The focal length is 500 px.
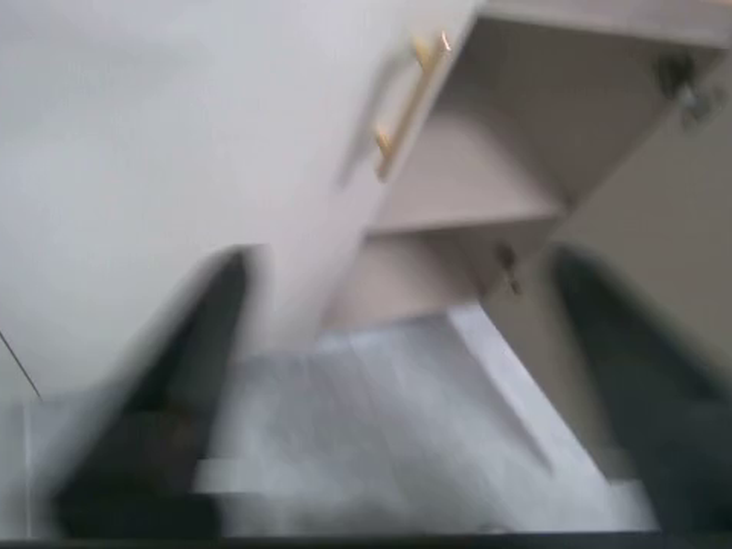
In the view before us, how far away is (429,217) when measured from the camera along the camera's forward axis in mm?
670

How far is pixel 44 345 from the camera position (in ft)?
1.758

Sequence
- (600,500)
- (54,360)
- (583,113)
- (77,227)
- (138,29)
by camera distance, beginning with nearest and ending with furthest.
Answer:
(138,29)
(77,227)
(54,360)
(583,113)
(600,500)

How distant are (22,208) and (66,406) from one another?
519 mm

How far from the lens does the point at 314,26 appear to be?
32.3cm

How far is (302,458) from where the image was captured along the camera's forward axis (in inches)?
33.07

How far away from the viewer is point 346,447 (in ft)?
2.874

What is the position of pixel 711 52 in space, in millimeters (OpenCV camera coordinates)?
(411, -264, 584)

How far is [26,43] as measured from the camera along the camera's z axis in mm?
265

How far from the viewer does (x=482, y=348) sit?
1.088 m

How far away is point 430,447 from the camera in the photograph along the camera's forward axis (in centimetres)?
92.6

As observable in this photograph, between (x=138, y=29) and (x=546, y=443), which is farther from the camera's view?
(x=546, y=443)

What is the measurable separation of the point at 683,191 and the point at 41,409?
0.968m

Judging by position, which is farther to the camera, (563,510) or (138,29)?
(563,510)

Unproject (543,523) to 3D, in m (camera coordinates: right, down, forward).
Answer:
(0.331, 0.466, 0.910)

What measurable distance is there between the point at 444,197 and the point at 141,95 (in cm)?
46.5

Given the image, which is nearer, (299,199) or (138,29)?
(138,29)

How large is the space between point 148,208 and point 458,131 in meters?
0.542

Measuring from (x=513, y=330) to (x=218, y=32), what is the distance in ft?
2.587

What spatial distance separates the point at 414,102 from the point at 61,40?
25.1cm

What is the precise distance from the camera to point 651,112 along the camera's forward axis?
2.142ft

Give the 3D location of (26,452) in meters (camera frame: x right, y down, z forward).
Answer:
(-0.485, 0.254, 0.694)

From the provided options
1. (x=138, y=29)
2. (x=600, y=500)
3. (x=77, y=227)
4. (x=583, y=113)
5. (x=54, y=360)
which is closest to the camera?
(x=138, y=29)
